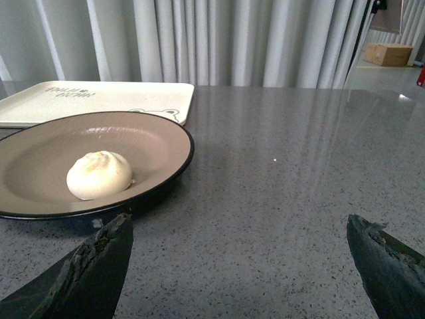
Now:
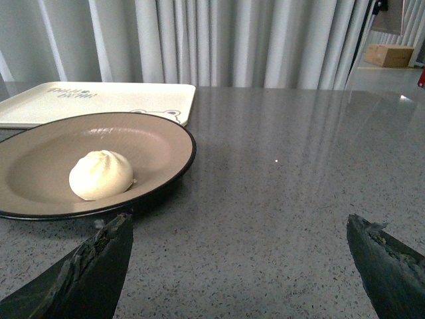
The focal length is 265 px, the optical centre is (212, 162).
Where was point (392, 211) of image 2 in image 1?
[391, 210]
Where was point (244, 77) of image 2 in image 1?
[242, 76]
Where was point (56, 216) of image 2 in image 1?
[53, 215]
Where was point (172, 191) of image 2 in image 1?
[171, 190]
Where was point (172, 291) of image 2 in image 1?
[170, 290]
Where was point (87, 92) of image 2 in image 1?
[86, 91]
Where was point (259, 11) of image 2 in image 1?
[257, 10]
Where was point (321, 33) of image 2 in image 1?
[319, 32]
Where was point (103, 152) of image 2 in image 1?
[102, 152]
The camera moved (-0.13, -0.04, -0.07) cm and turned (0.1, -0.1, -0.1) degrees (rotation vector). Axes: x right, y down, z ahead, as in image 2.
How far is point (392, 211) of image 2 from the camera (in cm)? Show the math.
In image 1: (391, 210)
Lens distortion: small
Corrected for the turn = (391, 210) rotated by (-0.1, 0.1, 0.1) degrees = (392, 211)
Disparity in x = 392 − 392 = 0 px, too small to triangulate
Depth by eye ≈ 28.2 cm
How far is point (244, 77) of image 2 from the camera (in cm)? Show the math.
In image 1: (242, 76)
Lens distortion: small
Corrected for the turn = (242, 76) rotated by (-0.1, 0.1, 0.1) degrees = (243, 77)
Disparity in x = 243 − 244 = -1 px, too small to triangulate
Depth by eye ≈ 71.7 cm
